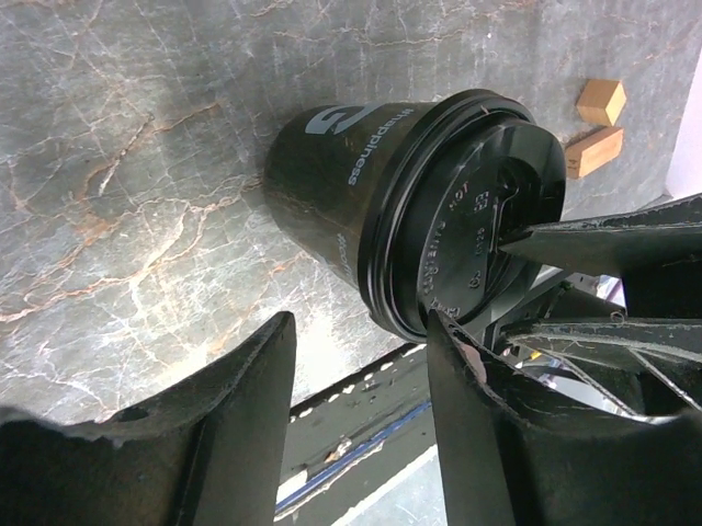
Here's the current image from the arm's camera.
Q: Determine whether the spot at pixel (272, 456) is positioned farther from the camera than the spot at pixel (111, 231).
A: no
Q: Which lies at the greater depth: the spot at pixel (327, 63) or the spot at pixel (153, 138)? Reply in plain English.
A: The spot at pixel (327, 63) is further.
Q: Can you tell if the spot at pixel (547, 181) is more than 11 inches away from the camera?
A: no
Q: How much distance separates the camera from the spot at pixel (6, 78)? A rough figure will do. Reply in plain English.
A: It's about 6 inches away.
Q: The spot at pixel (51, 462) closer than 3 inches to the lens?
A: yes
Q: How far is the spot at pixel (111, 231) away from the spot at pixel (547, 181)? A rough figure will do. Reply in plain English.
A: The distance is about 6 inches.
